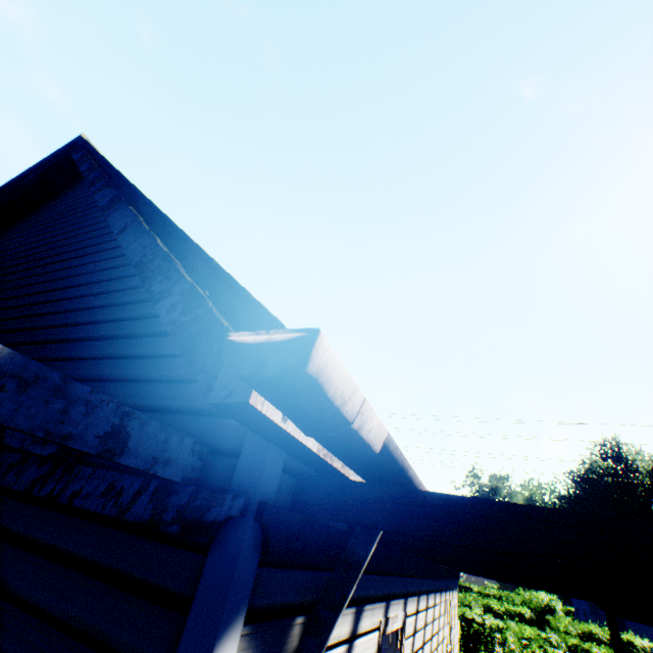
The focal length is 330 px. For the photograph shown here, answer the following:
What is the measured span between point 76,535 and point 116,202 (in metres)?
2.40

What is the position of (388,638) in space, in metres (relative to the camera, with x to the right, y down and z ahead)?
(0.60, 3.02, 3.16)

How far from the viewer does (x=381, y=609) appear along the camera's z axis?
8.31ft

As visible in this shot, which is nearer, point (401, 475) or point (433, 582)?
point (401, 475)

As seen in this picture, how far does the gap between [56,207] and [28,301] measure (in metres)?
2.91

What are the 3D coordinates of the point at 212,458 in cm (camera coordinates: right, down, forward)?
(-48, 56, 139)

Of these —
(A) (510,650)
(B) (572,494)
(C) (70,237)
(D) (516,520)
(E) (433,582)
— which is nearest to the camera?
(D) (516,520)

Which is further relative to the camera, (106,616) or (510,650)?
(510,650)

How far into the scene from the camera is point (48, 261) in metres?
3.79

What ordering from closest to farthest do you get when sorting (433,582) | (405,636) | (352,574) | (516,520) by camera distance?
(516,520) < (352,574) < (405,636) < (433,582)

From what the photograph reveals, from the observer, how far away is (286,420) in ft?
3.73

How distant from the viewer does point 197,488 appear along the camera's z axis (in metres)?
1.27

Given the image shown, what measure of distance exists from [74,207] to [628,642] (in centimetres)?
3841

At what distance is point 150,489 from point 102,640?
0.47 m

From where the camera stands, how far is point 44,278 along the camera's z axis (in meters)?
3.51

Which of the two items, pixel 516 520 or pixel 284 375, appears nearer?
pixel 284 375

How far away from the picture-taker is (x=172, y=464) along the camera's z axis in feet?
4.04

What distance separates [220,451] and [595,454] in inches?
3077

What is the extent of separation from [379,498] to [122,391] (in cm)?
153

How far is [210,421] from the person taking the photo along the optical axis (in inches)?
59.4

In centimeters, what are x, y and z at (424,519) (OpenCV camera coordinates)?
(37, 72, 122)

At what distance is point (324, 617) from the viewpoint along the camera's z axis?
4.51 ft

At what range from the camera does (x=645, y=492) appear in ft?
177
